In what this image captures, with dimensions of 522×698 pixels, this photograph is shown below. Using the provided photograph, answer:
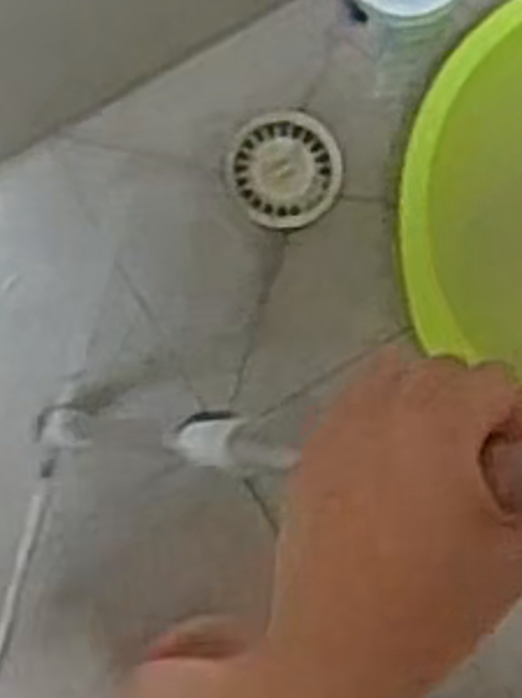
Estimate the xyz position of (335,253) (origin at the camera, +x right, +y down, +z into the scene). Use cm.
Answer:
(7.3, -9.2, 130.4)

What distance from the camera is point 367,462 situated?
402mm

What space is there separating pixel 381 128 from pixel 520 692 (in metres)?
0.55

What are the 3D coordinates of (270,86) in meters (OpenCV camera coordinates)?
(0.009, -0.246, 1.277)

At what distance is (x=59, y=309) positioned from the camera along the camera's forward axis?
1227 mm

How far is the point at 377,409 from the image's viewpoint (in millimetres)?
413

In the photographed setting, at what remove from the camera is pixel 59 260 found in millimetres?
1229

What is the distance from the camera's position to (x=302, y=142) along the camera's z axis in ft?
4.23

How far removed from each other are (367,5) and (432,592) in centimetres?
89.5

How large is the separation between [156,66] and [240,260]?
0.20 metres

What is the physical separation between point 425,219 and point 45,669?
0.52 m

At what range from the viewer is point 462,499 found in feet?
1.27

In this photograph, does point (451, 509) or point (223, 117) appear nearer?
point (451, 509)

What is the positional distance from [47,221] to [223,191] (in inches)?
6.51

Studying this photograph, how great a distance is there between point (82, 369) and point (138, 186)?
17.7 centimetres

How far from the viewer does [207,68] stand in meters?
1.27

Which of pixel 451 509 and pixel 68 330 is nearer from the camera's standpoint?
pixel 451 509

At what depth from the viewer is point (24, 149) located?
1.25 metres

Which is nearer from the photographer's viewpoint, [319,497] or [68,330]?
[319,497]

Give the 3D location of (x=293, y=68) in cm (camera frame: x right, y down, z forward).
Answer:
(3.1, -26.5, 128.1)

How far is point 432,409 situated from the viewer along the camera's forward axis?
405mm
